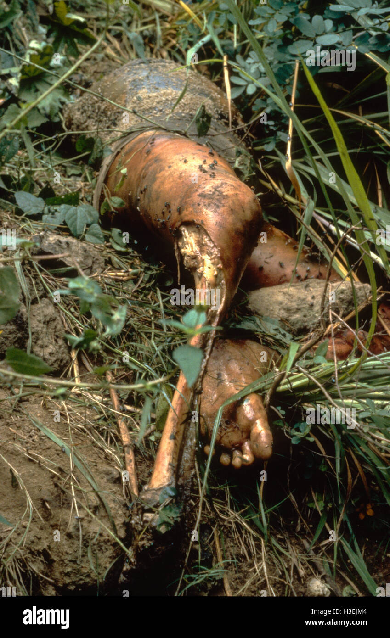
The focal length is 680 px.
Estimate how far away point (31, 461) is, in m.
0.958
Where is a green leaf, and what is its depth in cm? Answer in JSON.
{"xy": [26, 362], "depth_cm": 78.7}
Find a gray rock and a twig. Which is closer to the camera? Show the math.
Gray rock: at (304, 303), depth ≈ 124.9 cm
Twig: at (125, 441), depth ≈ 103.3 cm
Comparison: 103.3 < 124.9
Closer to the camera: twig
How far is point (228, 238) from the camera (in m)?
1.088
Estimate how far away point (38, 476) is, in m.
0.944
